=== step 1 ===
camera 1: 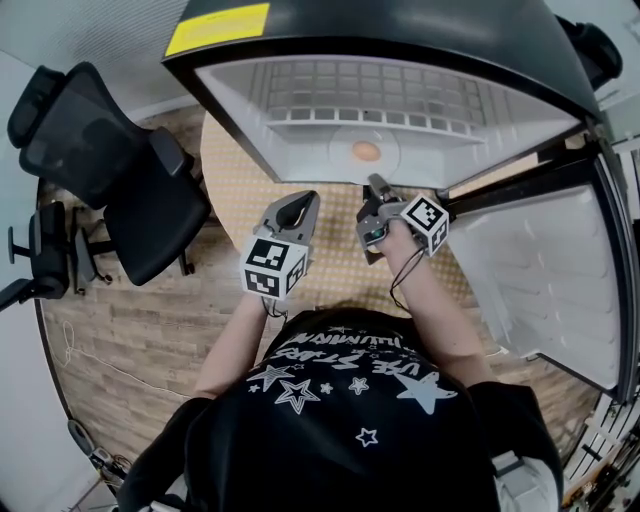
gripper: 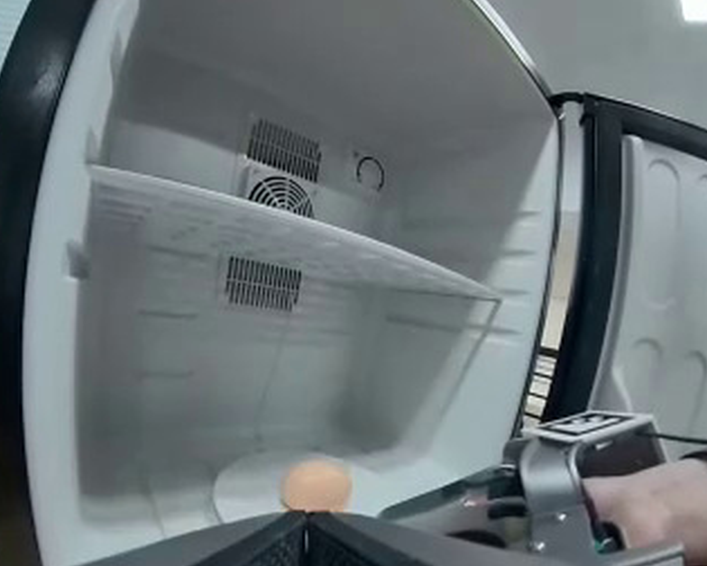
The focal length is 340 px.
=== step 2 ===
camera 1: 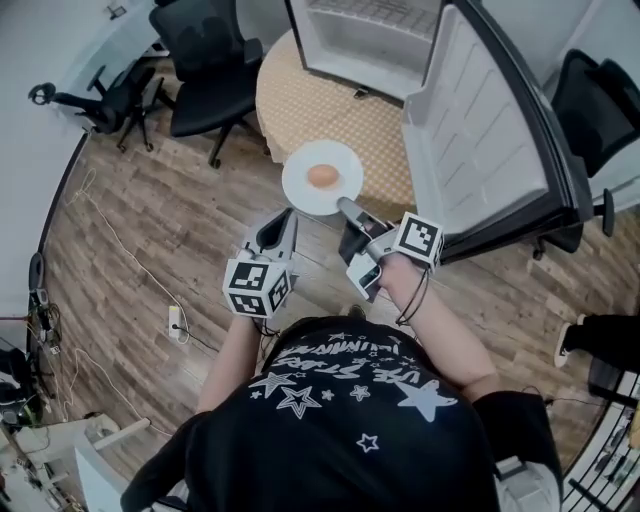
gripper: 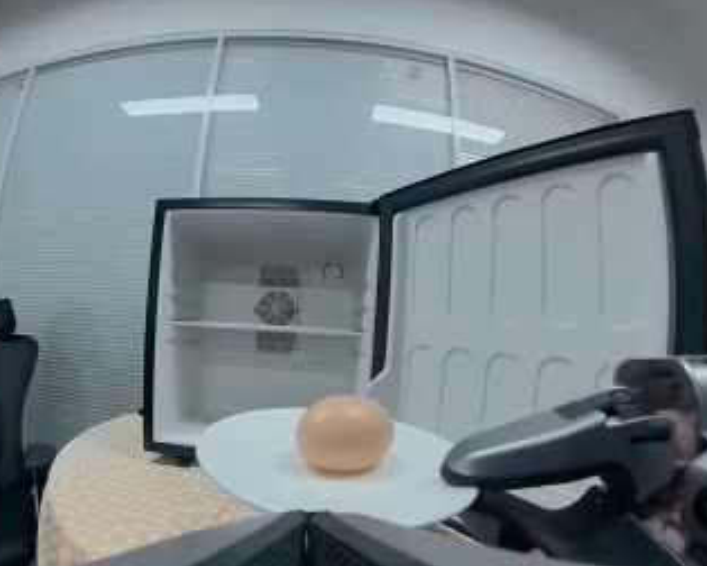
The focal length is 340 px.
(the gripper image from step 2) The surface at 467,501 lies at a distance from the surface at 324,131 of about 60 inches.
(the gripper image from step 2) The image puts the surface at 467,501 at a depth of 5 inches.
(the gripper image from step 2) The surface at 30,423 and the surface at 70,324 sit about 21 inches from each other.
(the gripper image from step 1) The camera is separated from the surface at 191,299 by 12 inches.
